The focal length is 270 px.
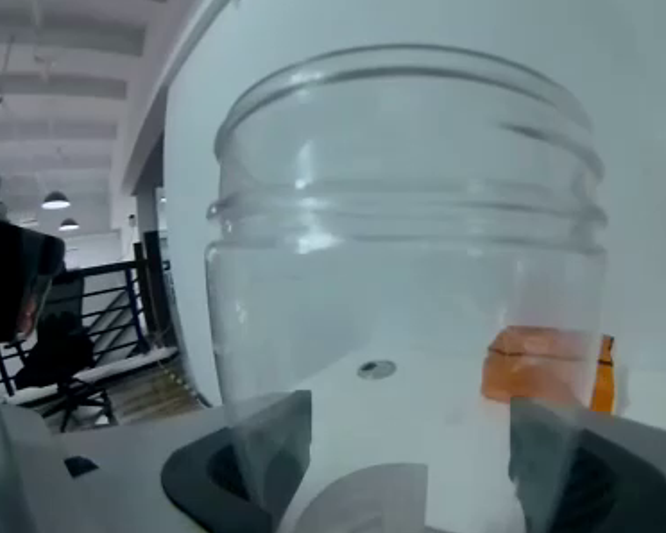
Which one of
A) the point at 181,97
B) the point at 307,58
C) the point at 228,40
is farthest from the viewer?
the point at 181,97

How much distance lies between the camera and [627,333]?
0.716ft

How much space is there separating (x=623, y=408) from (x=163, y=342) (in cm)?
194.0

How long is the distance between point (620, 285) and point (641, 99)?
0.26 meters

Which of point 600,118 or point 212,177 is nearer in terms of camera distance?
point 600,118

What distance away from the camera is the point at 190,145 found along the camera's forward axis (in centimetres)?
120.8

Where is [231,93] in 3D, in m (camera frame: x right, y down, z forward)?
(-0.393, -0.606, 0.891)

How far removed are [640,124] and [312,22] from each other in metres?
0.76

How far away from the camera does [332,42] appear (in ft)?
1.75

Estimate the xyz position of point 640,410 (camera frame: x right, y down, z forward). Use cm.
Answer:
(32.2, 17.2, 15.5)

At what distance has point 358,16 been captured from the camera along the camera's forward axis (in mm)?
469

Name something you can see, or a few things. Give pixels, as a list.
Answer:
- cup [407,331]

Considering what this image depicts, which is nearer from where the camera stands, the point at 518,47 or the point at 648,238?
the point at 648,238

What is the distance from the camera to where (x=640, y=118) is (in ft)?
0.56

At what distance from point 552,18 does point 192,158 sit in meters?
1.37

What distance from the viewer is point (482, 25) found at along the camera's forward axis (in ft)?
0.99

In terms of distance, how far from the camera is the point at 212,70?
1029 millimetres

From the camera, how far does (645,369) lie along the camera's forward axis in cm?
19.7
